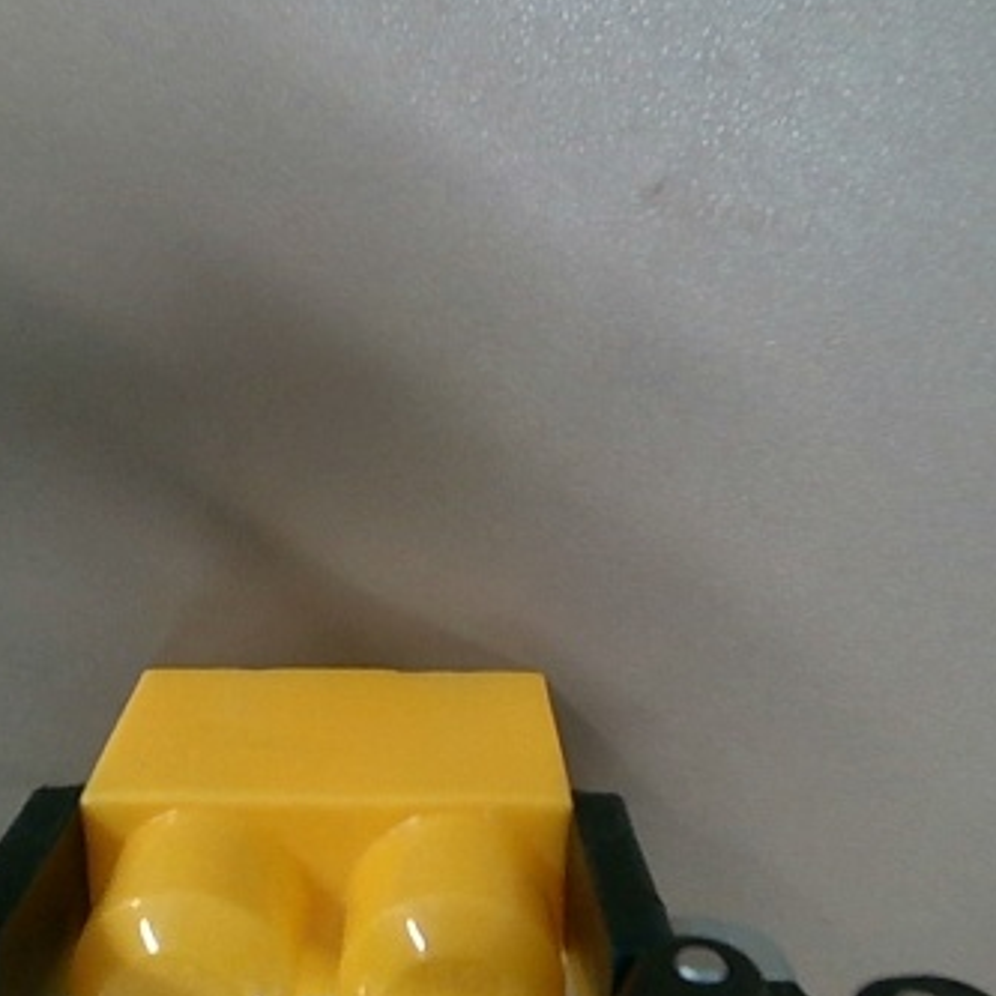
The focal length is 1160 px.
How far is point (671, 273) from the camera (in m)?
0.164
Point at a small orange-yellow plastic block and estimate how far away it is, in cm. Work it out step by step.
Position in the image: (309, 835)
Edge pixels: (92, 875), (564, 881)
Apparent size = sqrt((564 - 92)^2 + (881 - 875)^2) = 472 px
Physical size: about 5.8 cm
Distance from the camera = focal length * physical size / apparent size = 1160 * 5.8 / 472 = 14.3 cm
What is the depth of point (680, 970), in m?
0.111
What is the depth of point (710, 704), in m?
0.179
